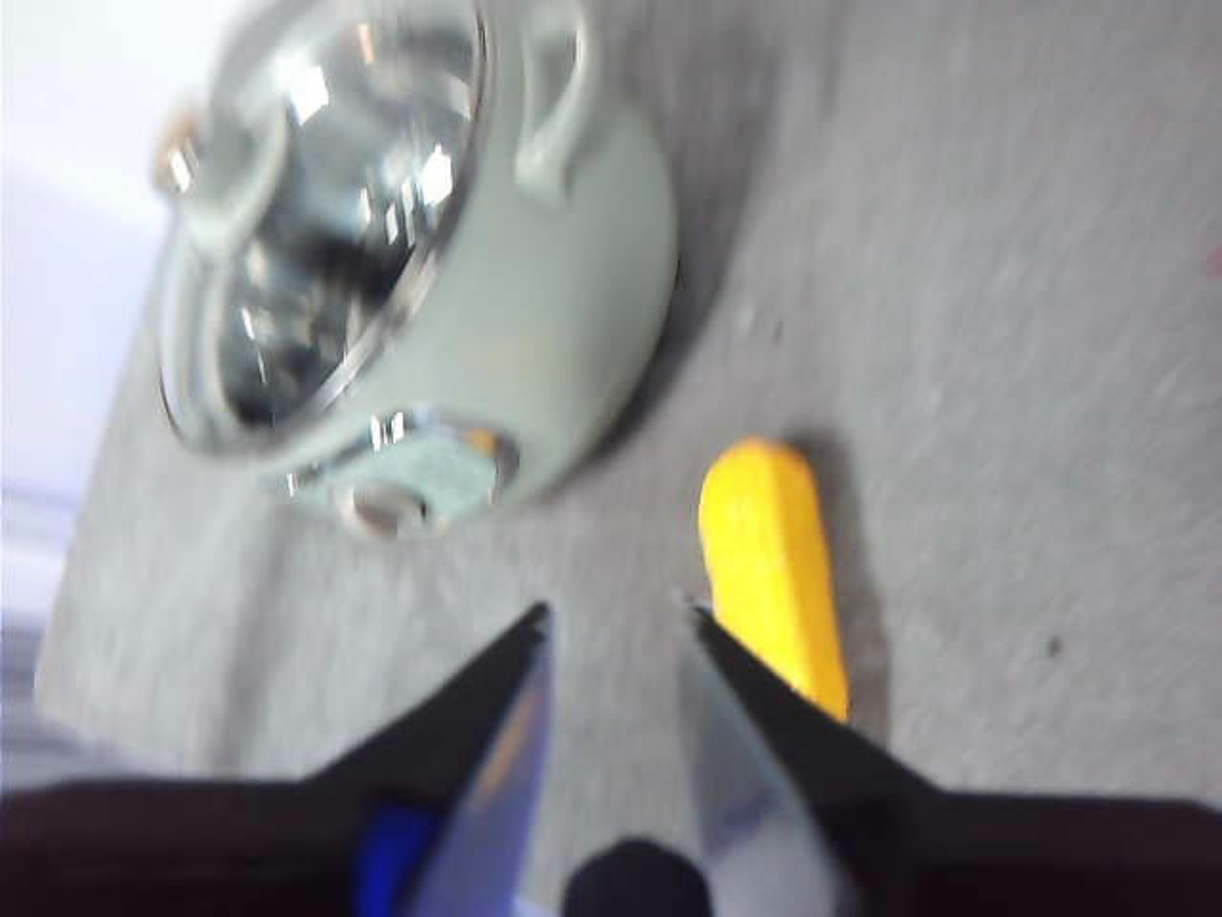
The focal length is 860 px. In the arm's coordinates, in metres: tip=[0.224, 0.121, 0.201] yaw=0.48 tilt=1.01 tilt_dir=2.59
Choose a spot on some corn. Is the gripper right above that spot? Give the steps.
Corn: pixel (772, 566)
Going straight down, the gripper lands at: (1014, 749)
Offset right in the picture ~ -0.058 m
Offset up in the picture ~ 0.060 m
Picture right, in the arm's axes = (cos(yaw), sin(yaw)) = (cos(0.48), sin(0.48)) = (0.887, 0.462)
Picture up, in the arm's axes = (-sin(yaw), cos(yaw)) = (-0.462, 0.887)
Move = offset right * picture right + offset up * picture up = -0.058 * (0.887, 0.462) + 0.060 * (-0.462, 0.887) = (-0.079, 0.026) m
New position = tip + move = (0.224, 0.121) + (-0.079, 0.026) = (0.145, 0.147) m
Distance to move = sqrt((-0.079)**2 + 0.026**2) = 0.083 m
Lined up (within 0.02 m)? 0.083 >= 0.02, so no
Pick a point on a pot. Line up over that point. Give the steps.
Pot: pixel (438, 268)
Going straight down, the gripper lands at: (1014, 749)
Offset right in the picture ~ -0.125 m
Offset up in the picture ~ 0.158 m
Picture right, in the arm's axes = (cos(yaw), sin(yaw)) = (cos(0.48), sin(0.48)) = (0.887, 0.462)
Picture up, in the arm's axes = (-sin(yaw), cos(yaw)) = (-0.462, 0.887)
Move = offset right * picture right + offset up * picture up = -0.125 * (0.887, 0.462) + 0.158 * (-0.462, 0.887) = (-0.184, 0.082) m
New position = tip + move = (0.224, 0.121) + (-0.184, 0.082) = (0.040, 0.203) m
Distance to move = sqrt((-0.184)**2 + 0.082**2) = 0.201 m
Already lined up (within 0.02 m)? 0.201 >= 0.02, so no
